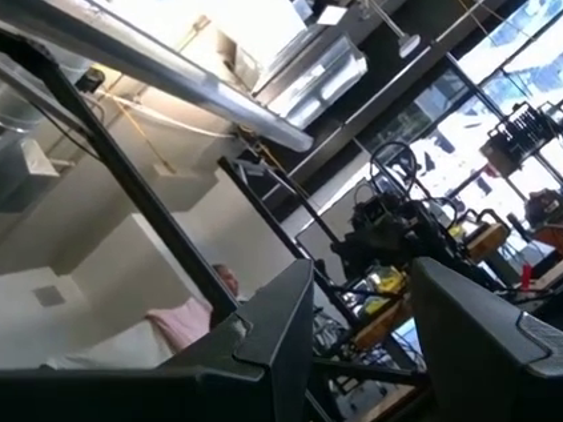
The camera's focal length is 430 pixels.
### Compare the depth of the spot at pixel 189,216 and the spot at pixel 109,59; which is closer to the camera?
the spot at pixel 109,59

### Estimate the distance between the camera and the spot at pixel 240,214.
426 cm

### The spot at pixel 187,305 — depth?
362 cm

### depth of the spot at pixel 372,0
388 cm

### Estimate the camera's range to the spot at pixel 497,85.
399 cm

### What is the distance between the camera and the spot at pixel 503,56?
396 cm

